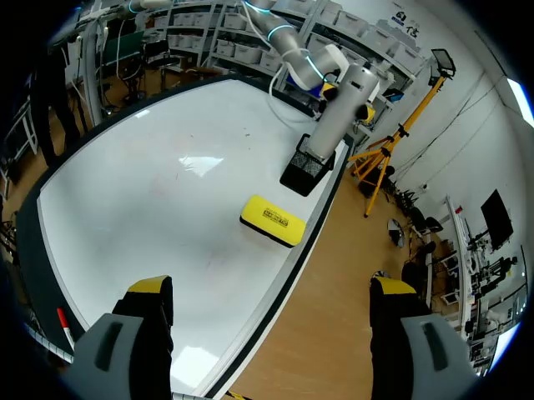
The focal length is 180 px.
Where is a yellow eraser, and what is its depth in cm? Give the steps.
Position in the image: (262, 216)
Opposite edges: (244, 206), (301, 237)
Size in the image = sqrt((301 - 244)**2 + (237 - 206)**2) = 65 px
Physical size ~ 11.0 cm
Distance from the camera = focal length * physical size / size in the image = 180 * 11.0 / 65 = 30.5 cm
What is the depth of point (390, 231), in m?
1.648
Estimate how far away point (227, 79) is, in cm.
62.1
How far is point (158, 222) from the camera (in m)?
0.249
